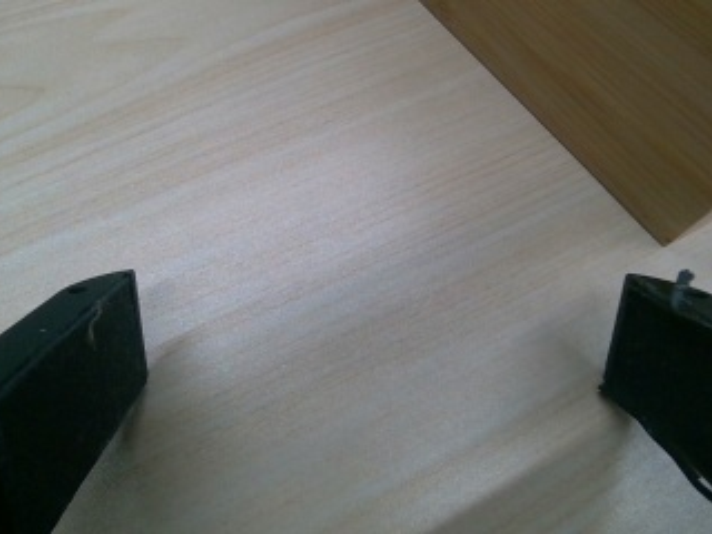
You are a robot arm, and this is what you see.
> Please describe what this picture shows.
The picture shows a pale wood-grain surface with a darker brown wooden object at the upper right and two dark gripper fingers at the left and right edges.
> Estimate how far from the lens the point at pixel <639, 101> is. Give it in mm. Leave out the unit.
101
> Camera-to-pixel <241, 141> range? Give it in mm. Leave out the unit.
123
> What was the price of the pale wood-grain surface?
The photo cannot show its price.
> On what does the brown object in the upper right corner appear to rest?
A pale wood-grain surface.
